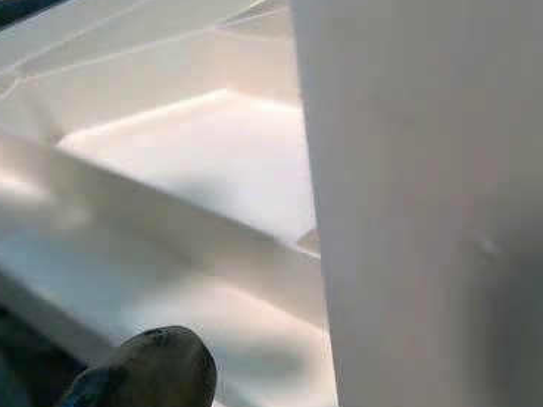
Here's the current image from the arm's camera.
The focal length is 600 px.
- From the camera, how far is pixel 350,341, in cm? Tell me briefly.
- The camera is separated from pixel 350,341 by 6.1 cm.
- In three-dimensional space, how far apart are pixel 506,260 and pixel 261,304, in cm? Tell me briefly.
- The estimated distance from pixel 261,304 to pixel 506,260 is 11.7 cm.
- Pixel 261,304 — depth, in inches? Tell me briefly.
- The z-distance from the camera to pixel 261,304 is 6.3 in.
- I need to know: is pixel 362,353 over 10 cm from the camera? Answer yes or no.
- No.
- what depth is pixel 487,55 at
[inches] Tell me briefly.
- The estimated depth of pixel 487,55 from the camera is 1.7 in.
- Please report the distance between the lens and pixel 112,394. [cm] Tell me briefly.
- The depth of pixel 112,394 is 7.1 cm.
